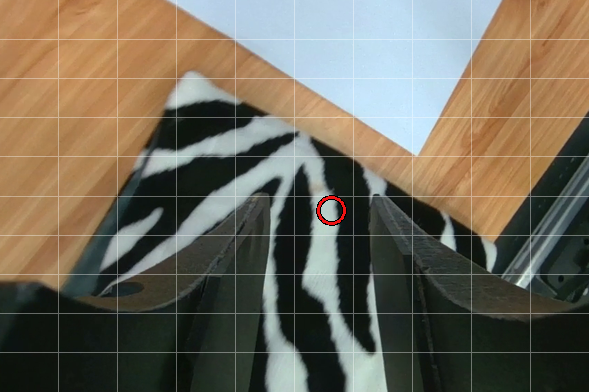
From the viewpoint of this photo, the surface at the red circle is 11.7 inches away.
